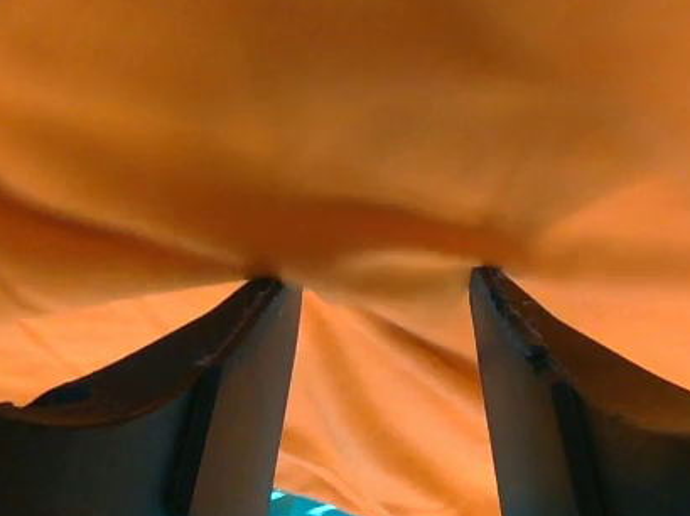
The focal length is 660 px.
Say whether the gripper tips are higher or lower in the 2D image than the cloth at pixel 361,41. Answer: lower
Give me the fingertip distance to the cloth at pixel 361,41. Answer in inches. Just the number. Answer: 2.6
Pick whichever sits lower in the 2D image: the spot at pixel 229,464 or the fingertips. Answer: the spot at pixel 229,464
